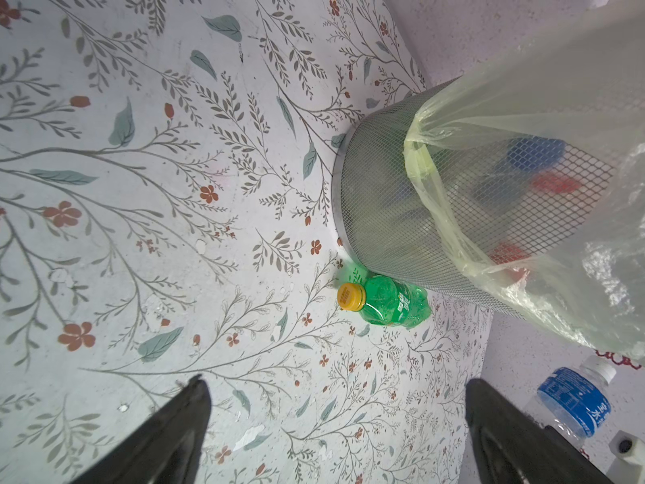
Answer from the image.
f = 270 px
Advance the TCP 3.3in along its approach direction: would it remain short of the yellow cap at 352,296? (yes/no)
yes
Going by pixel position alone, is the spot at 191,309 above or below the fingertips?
above
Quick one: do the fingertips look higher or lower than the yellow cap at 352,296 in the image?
lower
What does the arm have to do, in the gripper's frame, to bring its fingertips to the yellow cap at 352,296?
right 0.3in, down 4.1in and forward 7.2in
